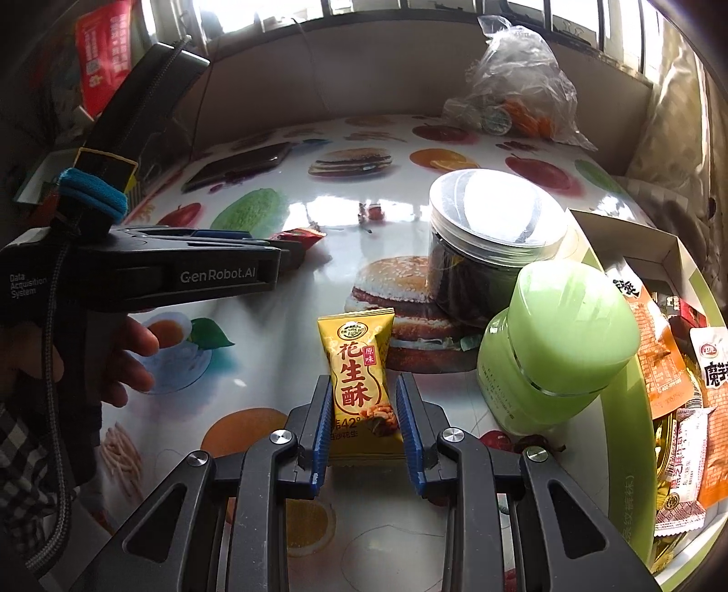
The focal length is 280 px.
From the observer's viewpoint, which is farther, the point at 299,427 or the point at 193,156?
the point at 193,156

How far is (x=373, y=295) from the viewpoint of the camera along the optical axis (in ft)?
0.542

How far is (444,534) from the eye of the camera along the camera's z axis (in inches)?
3.37

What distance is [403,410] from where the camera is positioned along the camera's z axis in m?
0.093

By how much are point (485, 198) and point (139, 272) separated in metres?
0.142

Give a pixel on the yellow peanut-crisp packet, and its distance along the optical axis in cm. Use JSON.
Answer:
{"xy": [360, 378], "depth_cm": 11.3}

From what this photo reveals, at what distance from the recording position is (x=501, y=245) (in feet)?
0.320

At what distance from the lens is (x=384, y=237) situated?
0.645 ft

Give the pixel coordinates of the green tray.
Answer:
(633,456)

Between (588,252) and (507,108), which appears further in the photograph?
(507,108)

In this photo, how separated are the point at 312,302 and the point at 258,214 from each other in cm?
13.3

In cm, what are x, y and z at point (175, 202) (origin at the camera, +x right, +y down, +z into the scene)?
(-26.7, -15.4, 31.4)

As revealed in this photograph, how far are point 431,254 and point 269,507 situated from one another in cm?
13.8

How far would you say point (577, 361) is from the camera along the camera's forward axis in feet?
0.203

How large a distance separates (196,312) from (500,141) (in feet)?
1.368

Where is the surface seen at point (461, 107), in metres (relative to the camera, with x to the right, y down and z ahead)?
(0.150, -0.306, 0.324)

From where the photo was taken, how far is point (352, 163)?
28.4cm

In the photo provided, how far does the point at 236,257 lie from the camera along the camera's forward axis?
3.83 inches

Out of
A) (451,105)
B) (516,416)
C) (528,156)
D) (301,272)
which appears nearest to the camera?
(516,416)
